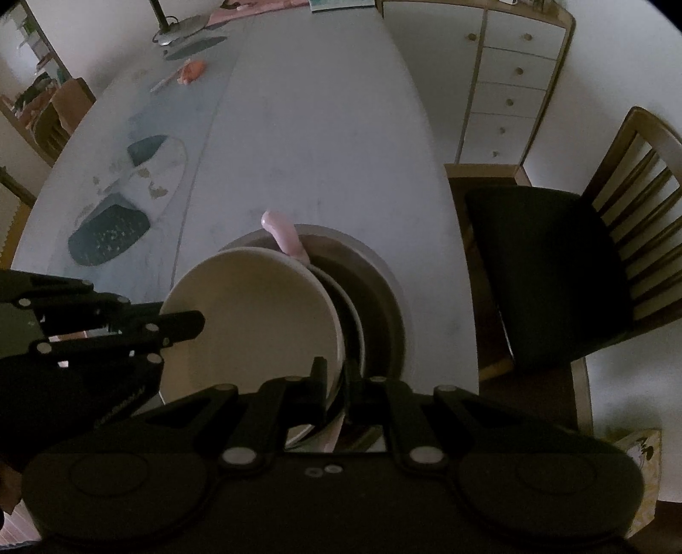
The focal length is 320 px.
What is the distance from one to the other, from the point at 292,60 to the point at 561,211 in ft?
2.32

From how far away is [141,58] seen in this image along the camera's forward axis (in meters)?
0.65

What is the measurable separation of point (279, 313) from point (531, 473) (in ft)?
0.51

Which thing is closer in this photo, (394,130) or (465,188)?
(394,130)

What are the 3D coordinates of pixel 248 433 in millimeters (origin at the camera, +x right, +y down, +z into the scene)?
(-20, 32, 65)

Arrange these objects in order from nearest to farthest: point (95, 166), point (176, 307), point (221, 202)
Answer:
point (176, 307) < point (221, 202) < point (95, 166)

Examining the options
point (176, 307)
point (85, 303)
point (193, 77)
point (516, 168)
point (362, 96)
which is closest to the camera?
point (85, 303)

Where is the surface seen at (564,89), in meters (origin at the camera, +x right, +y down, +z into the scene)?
(0.761, -0.667, 0.685)

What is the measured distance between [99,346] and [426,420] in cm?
12.6

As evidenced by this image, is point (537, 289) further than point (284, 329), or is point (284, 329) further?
point (537, 289)

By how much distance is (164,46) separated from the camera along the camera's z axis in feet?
2.13

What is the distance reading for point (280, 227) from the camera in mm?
217

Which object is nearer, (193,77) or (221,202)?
(221,202)

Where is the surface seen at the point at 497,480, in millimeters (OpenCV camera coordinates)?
(30, 35, 45)

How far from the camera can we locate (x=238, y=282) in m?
0.18

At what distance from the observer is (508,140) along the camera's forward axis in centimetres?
100.7

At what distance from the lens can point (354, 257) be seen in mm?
221

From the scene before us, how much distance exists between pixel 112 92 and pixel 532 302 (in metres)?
1.16

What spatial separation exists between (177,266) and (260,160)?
164mm

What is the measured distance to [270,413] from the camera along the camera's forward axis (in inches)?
2.98

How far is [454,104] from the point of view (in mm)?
881

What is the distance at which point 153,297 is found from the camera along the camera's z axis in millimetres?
312

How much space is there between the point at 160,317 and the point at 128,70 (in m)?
0.99
